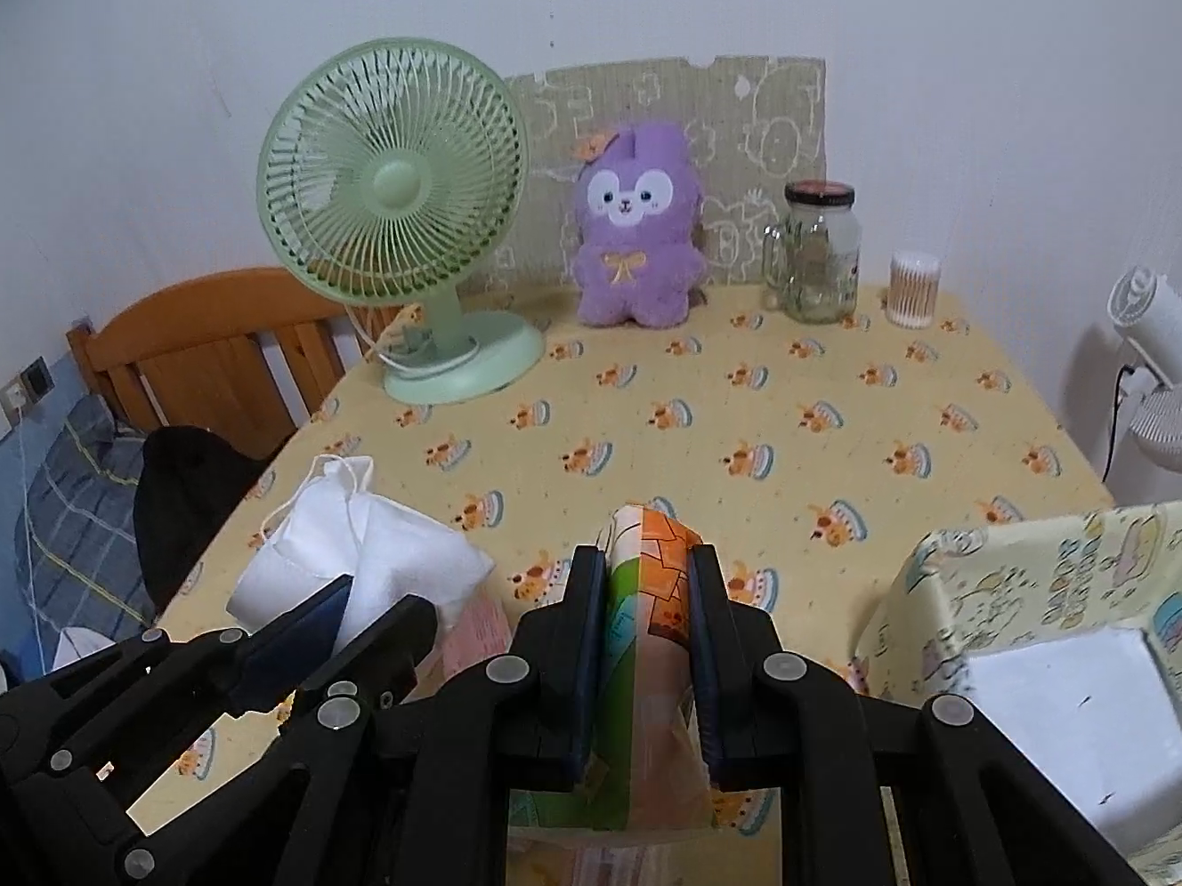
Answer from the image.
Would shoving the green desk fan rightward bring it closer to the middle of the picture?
yes
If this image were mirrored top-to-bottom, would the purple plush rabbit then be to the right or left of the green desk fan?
right
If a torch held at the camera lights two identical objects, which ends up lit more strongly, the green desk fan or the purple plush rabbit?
the green desk fan
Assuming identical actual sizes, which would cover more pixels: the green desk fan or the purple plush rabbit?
the green desk fan
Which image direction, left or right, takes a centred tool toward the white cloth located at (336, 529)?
left
